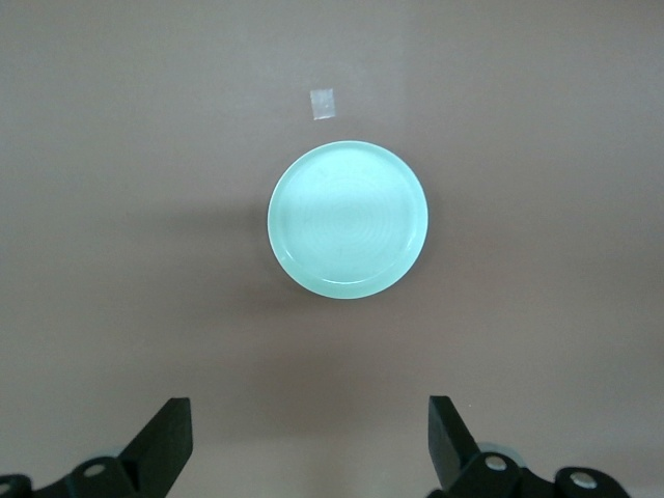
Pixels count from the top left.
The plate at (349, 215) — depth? It's 47.1 cm away.
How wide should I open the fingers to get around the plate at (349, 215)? Somewhere near 18.3 cm.
